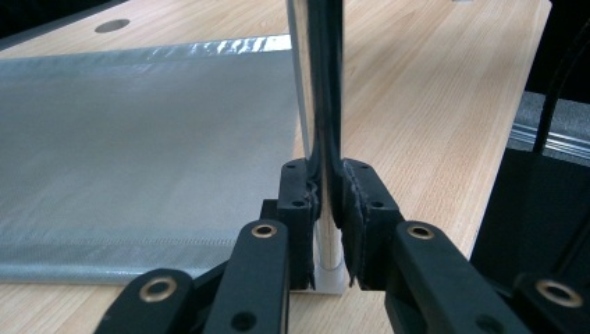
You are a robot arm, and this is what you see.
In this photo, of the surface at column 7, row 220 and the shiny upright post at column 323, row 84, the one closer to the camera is the shiny upright post at column 323, row 84.
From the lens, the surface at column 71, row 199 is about 8.0 inches away.
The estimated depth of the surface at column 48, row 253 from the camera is 6.9 inches.
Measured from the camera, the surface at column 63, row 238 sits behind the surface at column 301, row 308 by 1.9 inches.
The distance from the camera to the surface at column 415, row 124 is 8.6 inches.
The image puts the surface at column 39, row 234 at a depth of 7.3 inches.
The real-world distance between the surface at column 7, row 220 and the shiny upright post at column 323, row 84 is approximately 9.3 inches.
